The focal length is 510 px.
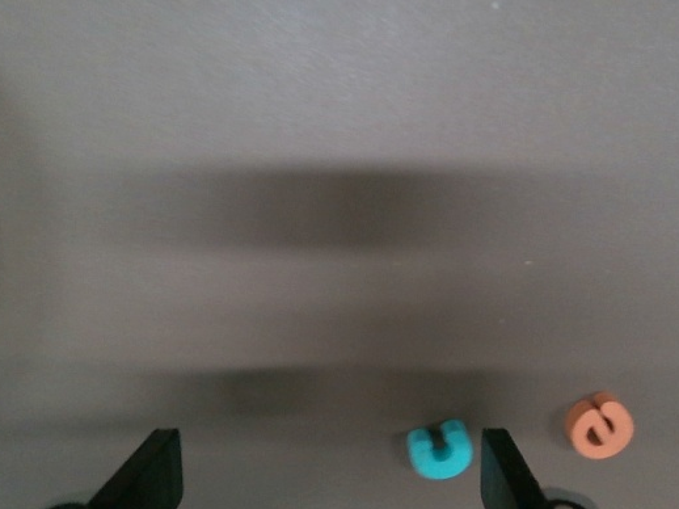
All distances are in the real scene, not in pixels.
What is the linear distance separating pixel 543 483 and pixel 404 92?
6.86 inches

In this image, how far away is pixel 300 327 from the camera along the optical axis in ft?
0.650

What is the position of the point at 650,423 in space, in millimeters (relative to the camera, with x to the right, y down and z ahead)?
(132, 72, 209)

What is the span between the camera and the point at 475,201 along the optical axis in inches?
7.28

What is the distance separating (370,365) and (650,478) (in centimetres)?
13.6

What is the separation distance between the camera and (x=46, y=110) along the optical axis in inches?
7.01

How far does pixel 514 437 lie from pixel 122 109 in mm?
198

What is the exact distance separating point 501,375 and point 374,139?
4.22 inches

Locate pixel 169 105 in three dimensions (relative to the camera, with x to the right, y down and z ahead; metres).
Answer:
(-0.059, -0.052, 0.177)

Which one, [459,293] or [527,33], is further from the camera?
[459,293]

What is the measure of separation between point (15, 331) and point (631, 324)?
24.0 centimetres

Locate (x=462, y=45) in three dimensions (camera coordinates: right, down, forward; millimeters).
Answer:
(42, -72, 171)

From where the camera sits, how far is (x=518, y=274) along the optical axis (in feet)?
0.631

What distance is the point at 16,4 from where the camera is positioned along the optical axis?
17.0 centimetres

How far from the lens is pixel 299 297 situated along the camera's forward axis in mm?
195

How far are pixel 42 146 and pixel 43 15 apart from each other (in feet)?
0.141

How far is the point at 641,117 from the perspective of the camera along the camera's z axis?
17.6cm

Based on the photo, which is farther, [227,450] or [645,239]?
[227,450]

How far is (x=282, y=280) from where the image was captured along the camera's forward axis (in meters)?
0.193

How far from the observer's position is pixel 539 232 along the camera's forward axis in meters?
0.188

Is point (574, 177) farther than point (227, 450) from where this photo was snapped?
No
